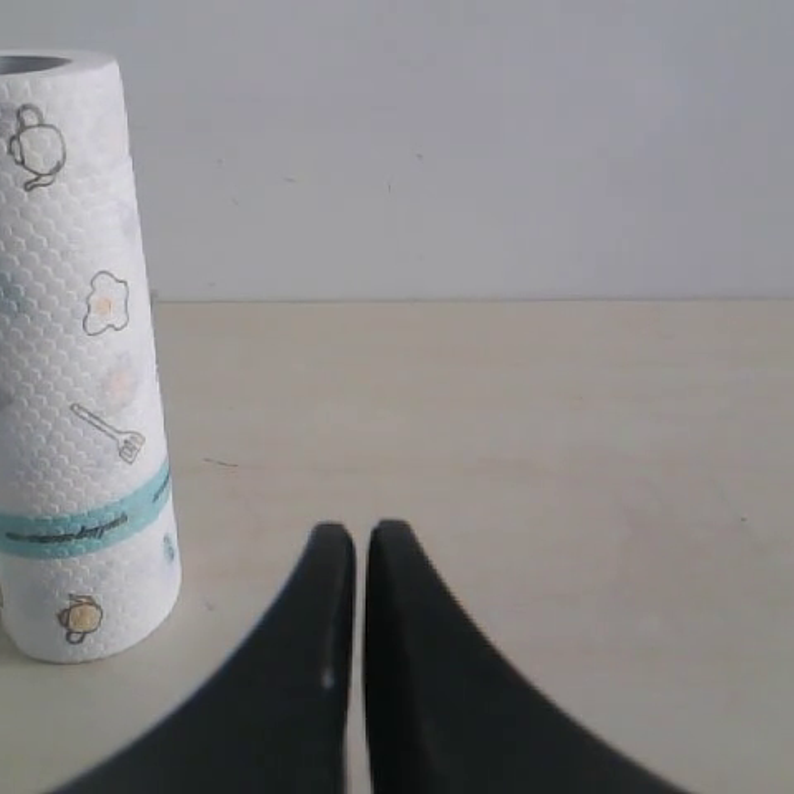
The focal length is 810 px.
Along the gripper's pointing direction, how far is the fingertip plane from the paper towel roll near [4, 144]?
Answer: 172 mm
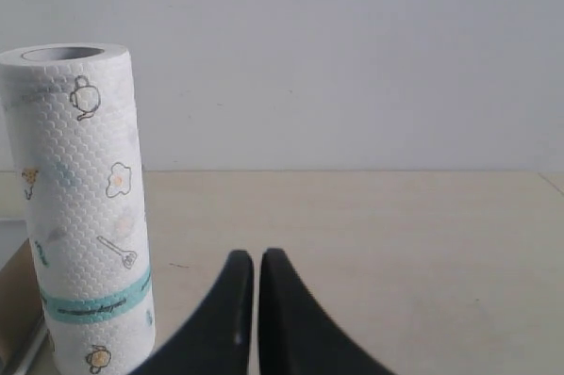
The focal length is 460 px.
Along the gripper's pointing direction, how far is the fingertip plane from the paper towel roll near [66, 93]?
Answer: 175 mm
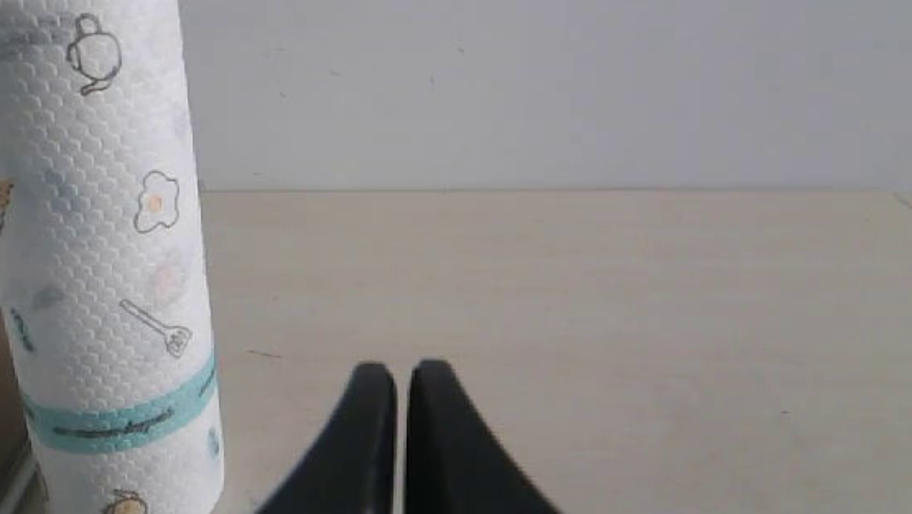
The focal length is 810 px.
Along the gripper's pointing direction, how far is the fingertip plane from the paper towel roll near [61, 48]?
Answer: 174 mm
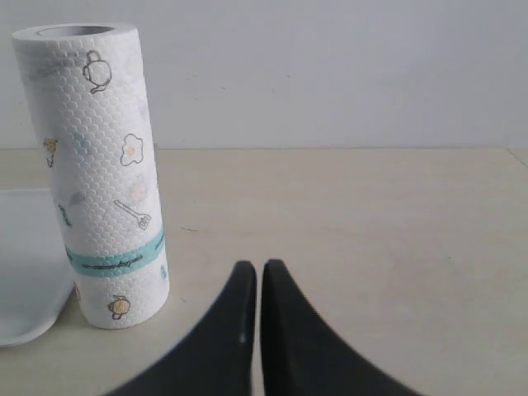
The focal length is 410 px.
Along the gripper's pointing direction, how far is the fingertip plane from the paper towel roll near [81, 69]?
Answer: 172 mm
